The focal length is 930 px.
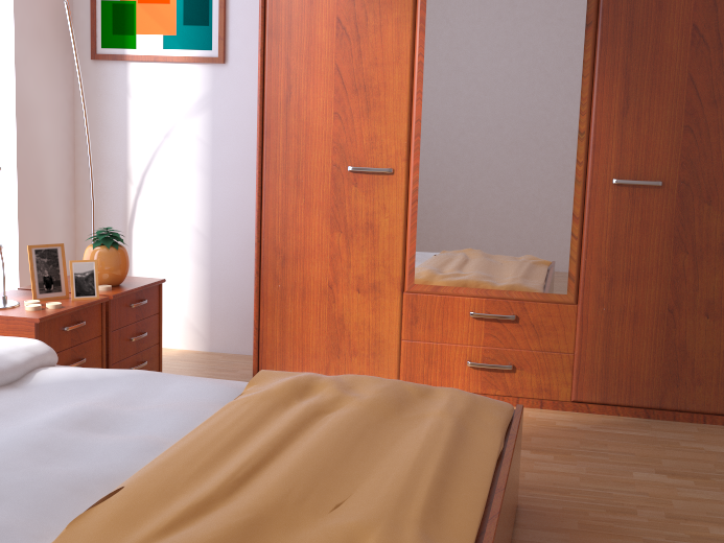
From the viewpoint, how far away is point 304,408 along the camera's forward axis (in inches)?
91.7

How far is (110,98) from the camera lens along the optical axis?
14.3ft

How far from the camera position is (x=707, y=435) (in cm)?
333

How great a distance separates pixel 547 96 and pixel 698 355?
1.13 m

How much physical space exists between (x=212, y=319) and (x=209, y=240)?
37 cm

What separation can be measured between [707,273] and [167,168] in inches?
95.4

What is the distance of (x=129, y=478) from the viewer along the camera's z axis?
6.16 feet

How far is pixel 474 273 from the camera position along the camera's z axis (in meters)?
3.60

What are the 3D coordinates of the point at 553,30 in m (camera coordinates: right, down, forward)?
(0.71, -0.89, 3.41)

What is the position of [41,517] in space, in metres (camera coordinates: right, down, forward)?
(-0.60, 0.46, 1.75)

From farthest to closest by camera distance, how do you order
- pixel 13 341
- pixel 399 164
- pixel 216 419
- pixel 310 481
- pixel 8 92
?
pixel 8 92, pixel 399 164, pixel 13 341, pixel 216 419, pixel 310 481

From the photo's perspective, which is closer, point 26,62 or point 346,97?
point 346,97

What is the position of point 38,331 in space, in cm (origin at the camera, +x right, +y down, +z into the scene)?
(-101, 19, 295)

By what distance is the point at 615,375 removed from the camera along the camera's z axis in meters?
3.53

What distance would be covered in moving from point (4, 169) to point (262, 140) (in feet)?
3.76

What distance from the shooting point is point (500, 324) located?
3.61m

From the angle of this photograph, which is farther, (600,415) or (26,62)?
(26,62)

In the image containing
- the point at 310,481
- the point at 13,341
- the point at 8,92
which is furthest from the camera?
the point at 8,92

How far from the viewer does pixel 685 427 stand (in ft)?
11.2

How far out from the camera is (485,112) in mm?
3507

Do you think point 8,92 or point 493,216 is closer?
point 493,216

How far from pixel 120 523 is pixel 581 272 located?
2293mm

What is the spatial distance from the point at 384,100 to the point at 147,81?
129 centimetres
